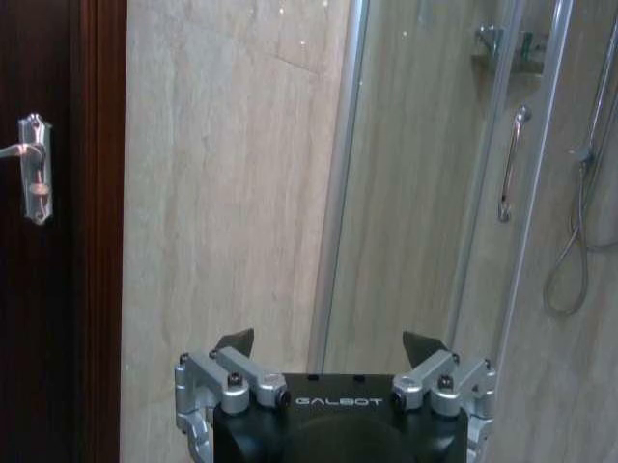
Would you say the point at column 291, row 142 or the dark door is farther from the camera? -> The point at column 291, row 142
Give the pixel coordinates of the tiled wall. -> column 222, row 193
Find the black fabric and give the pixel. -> I'd need a view that shows the black fabric, and this one doesn't.
